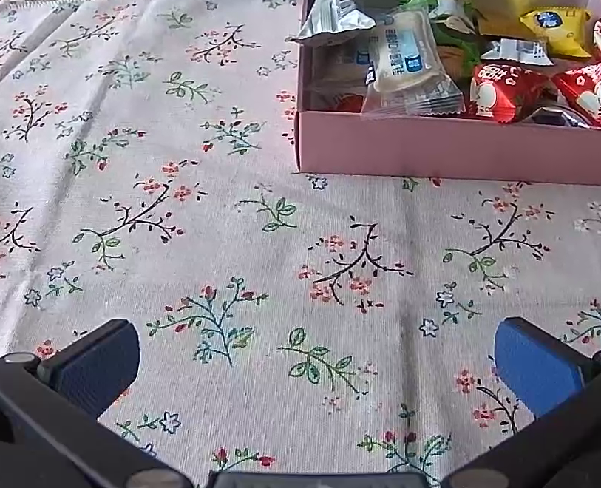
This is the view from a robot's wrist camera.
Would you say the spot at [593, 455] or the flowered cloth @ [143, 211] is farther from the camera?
The flowered cloth @ [143, 211] is more distant.
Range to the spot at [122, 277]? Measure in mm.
The spot at [122, 277] sits about 269 mm away.
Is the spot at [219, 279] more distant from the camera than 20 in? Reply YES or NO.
NO
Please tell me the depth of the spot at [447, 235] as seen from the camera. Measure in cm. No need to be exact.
Somewhere near 29 cm.
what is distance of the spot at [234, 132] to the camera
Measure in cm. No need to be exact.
Approximately 33 cm.
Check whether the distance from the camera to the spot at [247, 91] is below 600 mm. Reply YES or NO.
YES
